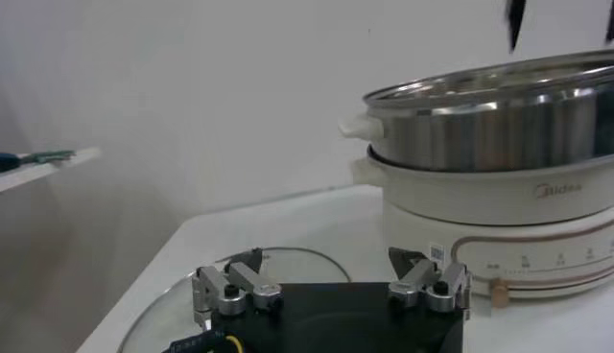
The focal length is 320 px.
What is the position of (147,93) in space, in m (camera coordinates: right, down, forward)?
(-0.351, -0.185, 0.676)

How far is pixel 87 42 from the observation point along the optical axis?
25.31 inches

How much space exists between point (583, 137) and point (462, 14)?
48.4cm

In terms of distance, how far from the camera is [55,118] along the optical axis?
2.267 ft

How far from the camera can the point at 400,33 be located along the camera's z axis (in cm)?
63.8

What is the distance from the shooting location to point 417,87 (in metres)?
0.486

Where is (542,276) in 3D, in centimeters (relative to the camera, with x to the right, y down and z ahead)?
(22.5, 9.4, 30.2)

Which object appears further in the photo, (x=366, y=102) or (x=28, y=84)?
(x=28, y=84)

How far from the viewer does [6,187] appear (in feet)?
1.410

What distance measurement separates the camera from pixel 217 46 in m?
0.646

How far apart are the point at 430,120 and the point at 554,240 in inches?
6.30

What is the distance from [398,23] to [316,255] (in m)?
0.486

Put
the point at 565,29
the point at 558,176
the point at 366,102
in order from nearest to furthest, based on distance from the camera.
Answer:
the point at 558,176, the point at 366,102, the point at 565,29

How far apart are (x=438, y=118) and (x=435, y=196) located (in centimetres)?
8.2

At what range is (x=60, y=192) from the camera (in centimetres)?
74.6

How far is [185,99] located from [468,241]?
0.609 meters

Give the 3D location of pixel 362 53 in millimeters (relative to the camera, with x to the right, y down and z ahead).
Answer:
(108, -261, 650)

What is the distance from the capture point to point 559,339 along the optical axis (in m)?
0.280

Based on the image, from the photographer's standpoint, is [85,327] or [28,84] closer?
[28,84]

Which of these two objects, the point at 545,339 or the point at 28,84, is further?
the point at 28,84

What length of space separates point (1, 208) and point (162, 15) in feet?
2.021

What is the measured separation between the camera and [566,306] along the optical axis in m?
0.310

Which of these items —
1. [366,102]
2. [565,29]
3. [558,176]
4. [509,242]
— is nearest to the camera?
[558,176]
